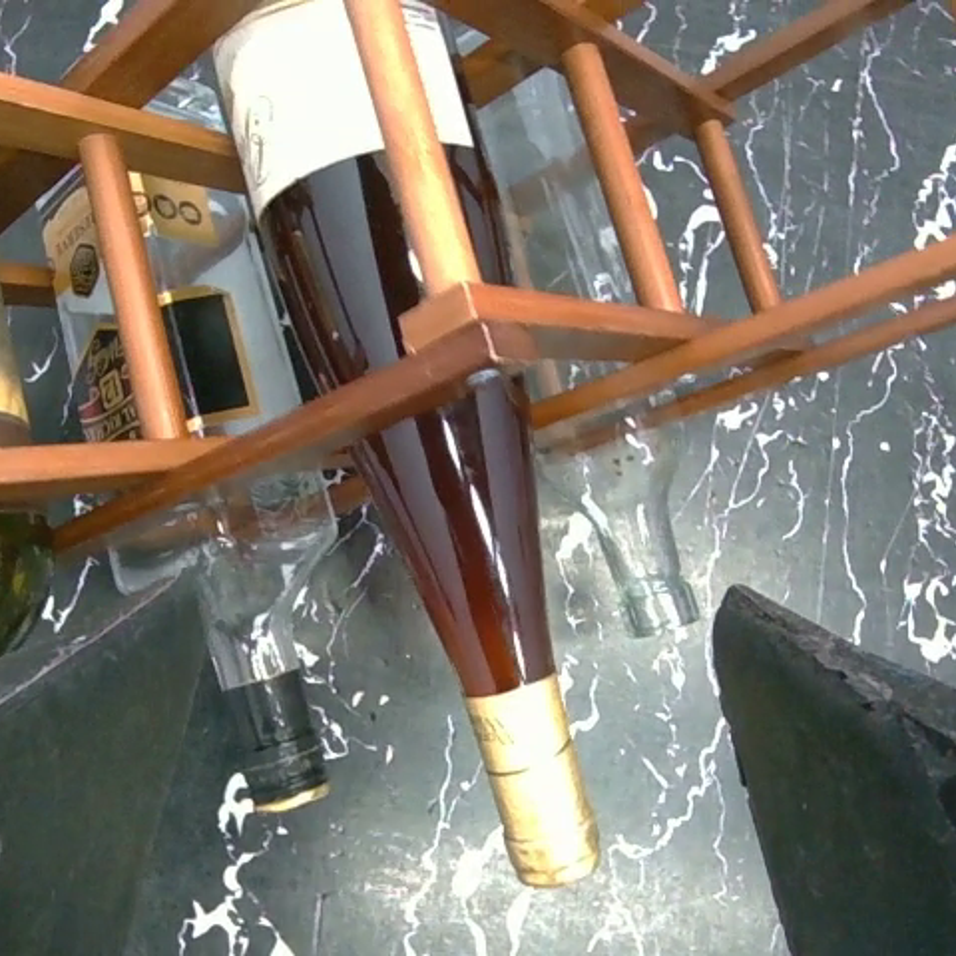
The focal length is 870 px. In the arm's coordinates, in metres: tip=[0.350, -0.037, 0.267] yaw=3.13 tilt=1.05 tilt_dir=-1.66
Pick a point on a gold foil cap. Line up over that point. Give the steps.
Gold foil cap: pixel (548, 861)
Where the gripper would land: (385, 613)
Error right in the picture ≈ 0.043 m
Error up in the picture ≈ -0.076 m
Picture right, in the arm's axes = (cos(yaw), sin(yaw)) = (cos(3.13), sin(3.13)) = (-1.000, 0.012)
Picture up, in the arm's axes = (-sin(yaw), cos(yaw)) = (-0.012, -1.000)
Move = error right × picture right + error up × picture up = 0.043 × (-1.000, 0.012) + (-0.076) × (-0.012, -1.000) = (-0.042, 0.077) m
Target = tip + move = (0.350, -0.037) + (-0.042, 0.077) = (0.308, 0.040) m
Length of the move = √((-0.042)² + 0.077²) = 0.088 m
Lined up to begin with (within 0.02 m)? 0.088 ≥ 0.02, so no
